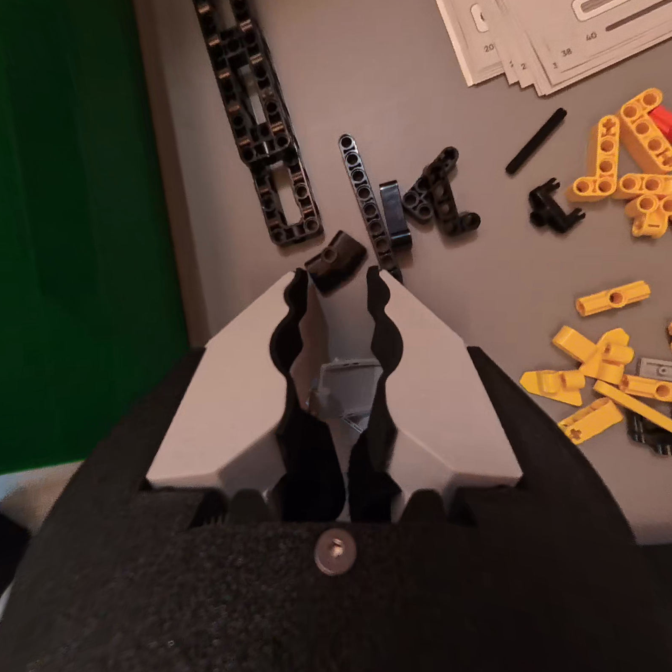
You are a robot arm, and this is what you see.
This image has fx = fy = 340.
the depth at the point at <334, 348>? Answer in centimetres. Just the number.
15.9
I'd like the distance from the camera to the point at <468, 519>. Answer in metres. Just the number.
0.063
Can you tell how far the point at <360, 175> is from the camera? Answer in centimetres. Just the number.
15.0
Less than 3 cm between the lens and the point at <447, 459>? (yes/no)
No.
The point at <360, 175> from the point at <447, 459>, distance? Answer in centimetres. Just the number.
12.7
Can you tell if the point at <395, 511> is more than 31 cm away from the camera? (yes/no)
No.
